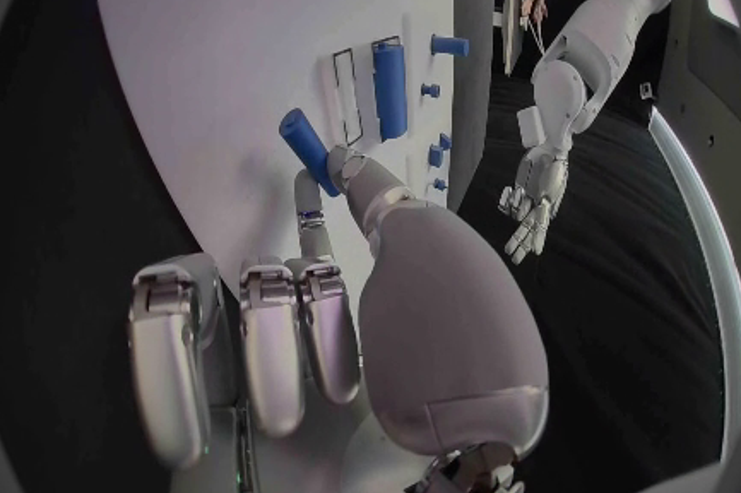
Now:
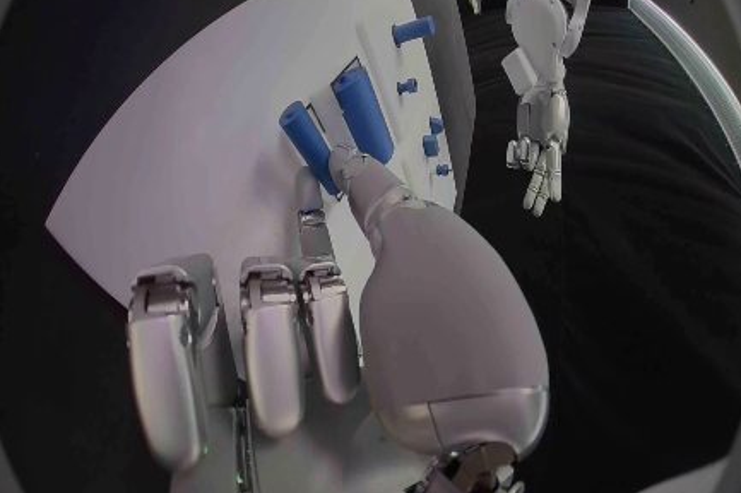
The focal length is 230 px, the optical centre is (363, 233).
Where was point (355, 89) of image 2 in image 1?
[390, 57]
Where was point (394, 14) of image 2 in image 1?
[436, 25]
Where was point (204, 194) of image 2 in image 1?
[239, 68]
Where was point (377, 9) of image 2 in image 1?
[424, 13]
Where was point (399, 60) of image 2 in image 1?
[430, 66]
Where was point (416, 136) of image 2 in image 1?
[426, 140]
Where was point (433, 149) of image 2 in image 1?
[437, 160]
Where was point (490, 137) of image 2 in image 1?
[487, 187]
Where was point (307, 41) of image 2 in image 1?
[361, 3]
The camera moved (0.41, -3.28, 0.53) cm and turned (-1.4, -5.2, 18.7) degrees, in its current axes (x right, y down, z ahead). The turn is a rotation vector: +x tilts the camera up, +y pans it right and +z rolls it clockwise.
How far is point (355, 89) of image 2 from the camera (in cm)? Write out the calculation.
Same point in image 1: (390, 57)
Lens distortion: too large to triangulate
Estimated depth ≈ 14.0 cm
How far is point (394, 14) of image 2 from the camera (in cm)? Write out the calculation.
Same point in image 1: (436, 25)
Lens distortion: too large to triangulate
Estimated depth ≈ 21.8 cm
